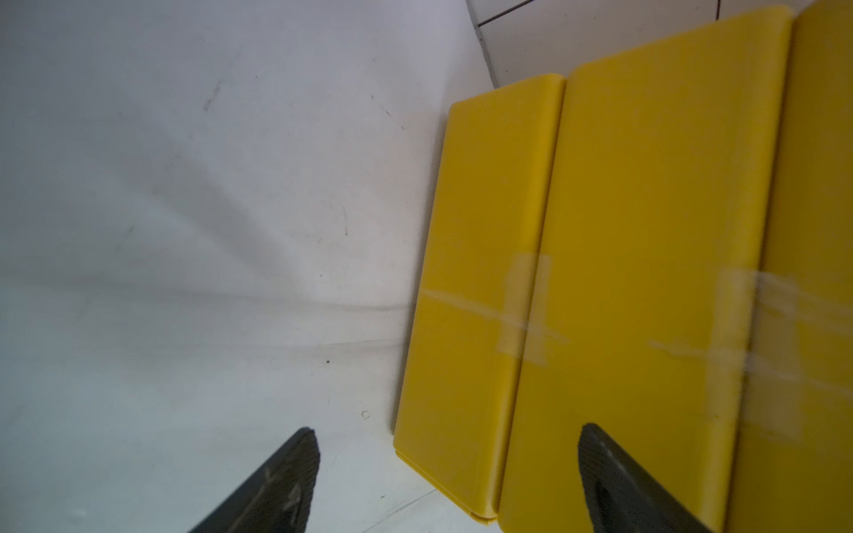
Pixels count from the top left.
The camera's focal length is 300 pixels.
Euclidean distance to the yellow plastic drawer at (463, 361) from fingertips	2.4 inches.
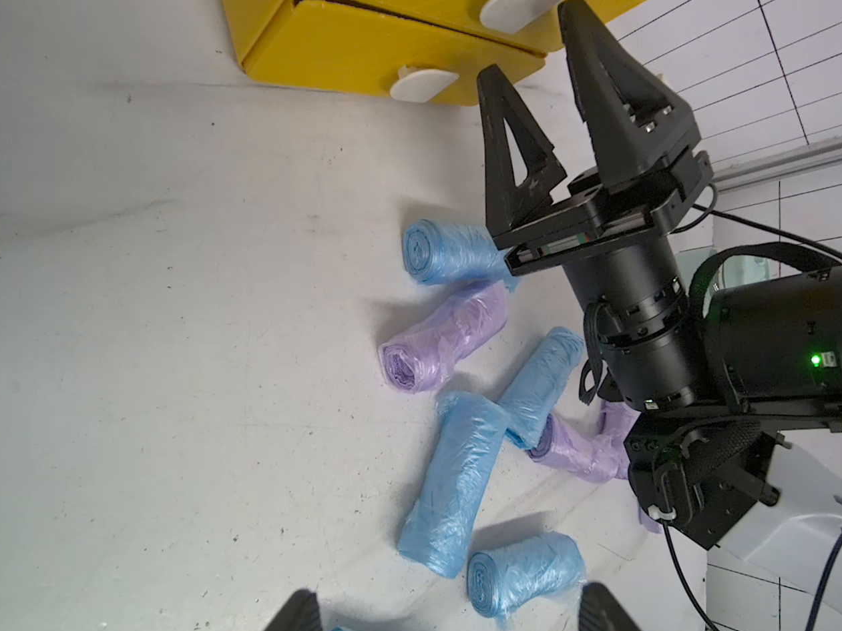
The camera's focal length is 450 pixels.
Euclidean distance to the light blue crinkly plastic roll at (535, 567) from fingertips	11.1 inches.
